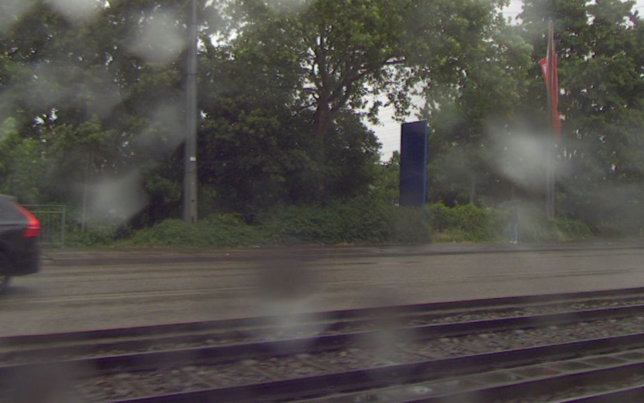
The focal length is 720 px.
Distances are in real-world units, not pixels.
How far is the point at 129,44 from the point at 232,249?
7341 mm

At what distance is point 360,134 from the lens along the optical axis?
28.6 metres

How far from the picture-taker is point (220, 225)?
23976 mm

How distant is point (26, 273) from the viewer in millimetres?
11198

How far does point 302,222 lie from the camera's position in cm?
2521

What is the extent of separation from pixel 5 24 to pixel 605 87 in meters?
32.1

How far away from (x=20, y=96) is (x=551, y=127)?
89.3 feet

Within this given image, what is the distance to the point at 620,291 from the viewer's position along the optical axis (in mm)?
12672

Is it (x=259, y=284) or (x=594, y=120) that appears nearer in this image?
(x=259, y=284)

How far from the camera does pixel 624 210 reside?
149ft

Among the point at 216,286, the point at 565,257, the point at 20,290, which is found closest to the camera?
the point at 20,290

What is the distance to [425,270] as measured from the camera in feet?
54.6

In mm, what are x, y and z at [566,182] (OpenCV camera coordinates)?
(13787, -1012, 41842)

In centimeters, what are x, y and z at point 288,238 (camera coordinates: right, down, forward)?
(-121, 122, 2479)

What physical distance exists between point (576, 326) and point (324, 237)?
15907 millimetres

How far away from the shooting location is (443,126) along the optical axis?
1713 inches

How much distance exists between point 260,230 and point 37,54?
12135 mm

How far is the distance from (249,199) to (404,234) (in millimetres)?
6122

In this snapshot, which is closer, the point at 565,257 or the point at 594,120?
the point at 565,257

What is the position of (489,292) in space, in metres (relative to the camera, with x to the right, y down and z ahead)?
(2.84, 1.50, 12.51)

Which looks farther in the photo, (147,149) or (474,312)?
(147,149)

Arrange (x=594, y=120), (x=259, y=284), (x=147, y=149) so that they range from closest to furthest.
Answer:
(x=259, y=284), (x=147, y=149), (x=594, y=120)

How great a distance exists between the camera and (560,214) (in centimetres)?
4148
